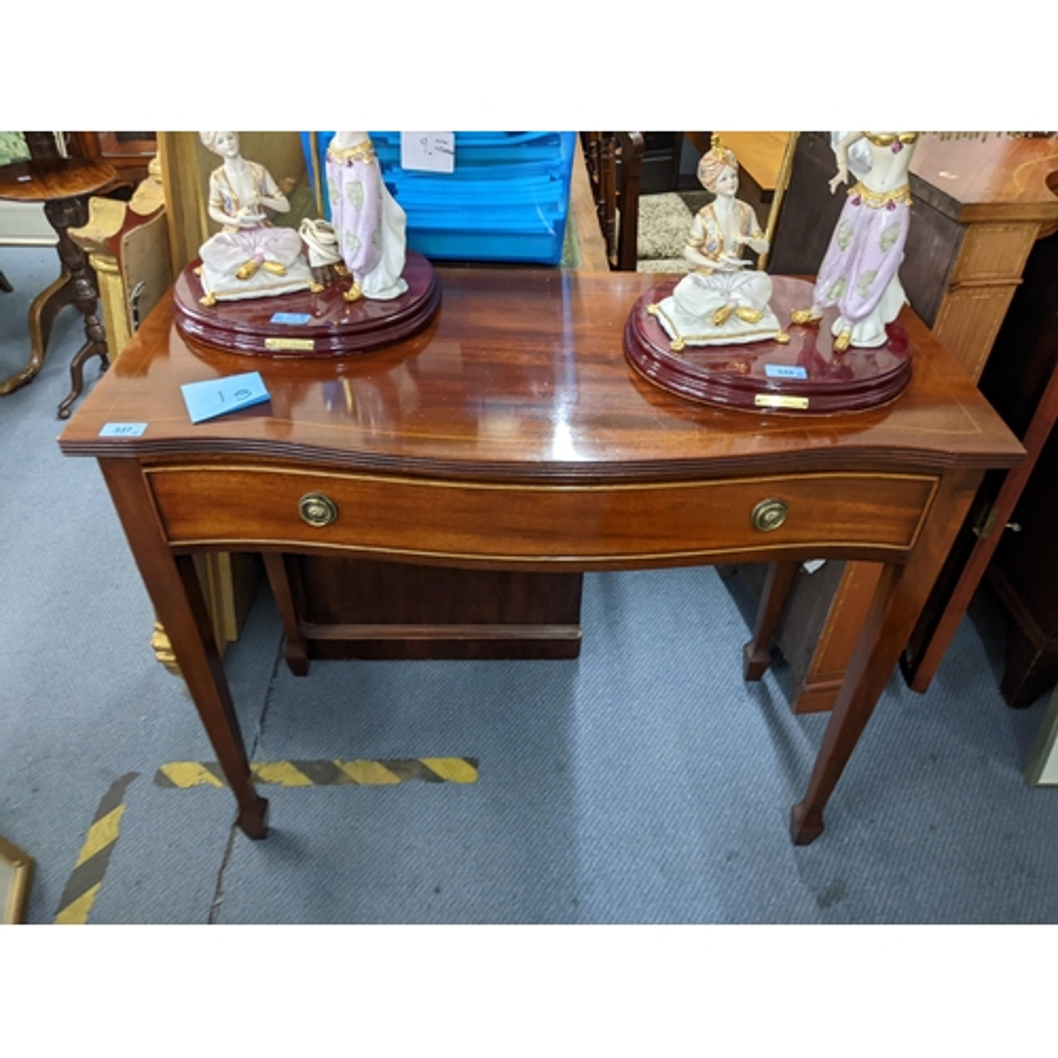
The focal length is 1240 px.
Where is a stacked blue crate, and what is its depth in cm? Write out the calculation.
Location: (481, 195)
Edge pixels: (309, 163), (568, 204)
Size in pixels = √((568 − 309)² + (204 − 163)²) = 262 px
Real size ≈ 31.8 cm
Depth = focal length × real size / size in pixels = 1240 × 31.8 / 262 = 150.5 cm
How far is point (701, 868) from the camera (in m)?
1.643
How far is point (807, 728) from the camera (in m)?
1.838
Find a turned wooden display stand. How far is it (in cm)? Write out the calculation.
Location: (771, 362)
Edge pixels: (625, 348), (910, 375)
Size in pixels = √((910 − 625)² + (375 − 348)²) = 286 px
Real size ≈ 29.4 cm
Depth = focal length × real size / size in pixels = 1240 × 29.4 / 286 = 127.5 cm
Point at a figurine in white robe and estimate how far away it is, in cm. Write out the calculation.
Location: (246, 231)
Edge pixels: (227, 132), (261, 297)
Size in pixels = √((261 − 227)² + (297 − 132)²) = 168 px
Real size ≈ 18.3 cm
Depth = focal length × real size / size in pixels = 1240 × 18.3 / 168 = 135.1 cm
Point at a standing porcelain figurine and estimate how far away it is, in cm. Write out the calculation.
Location: (866, 240)
Edge pixels: (847, 348), (883, 134)
Size in pixels = √((883 − 847)² + (348 − 134)²) = 217 px
Real size ≈ 22.0 cm
Depth = focal length × real size / size in pixels = 1240 × 22.0 / 217 = 125.7 cm
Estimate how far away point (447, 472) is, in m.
1.212
